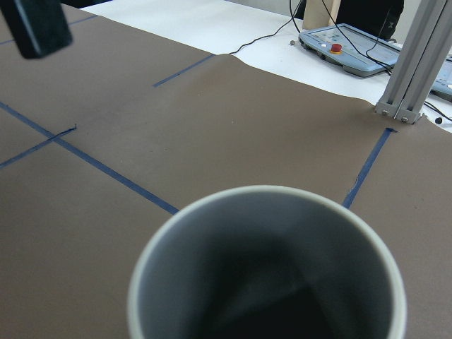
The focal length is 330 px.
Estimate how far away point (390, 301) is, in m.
0.11
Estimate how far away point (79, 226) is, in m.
0.37
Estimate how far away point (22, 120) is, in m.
0.52
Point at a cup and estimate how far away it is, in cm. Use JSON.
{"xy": [255, 261], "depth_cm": 14.5}
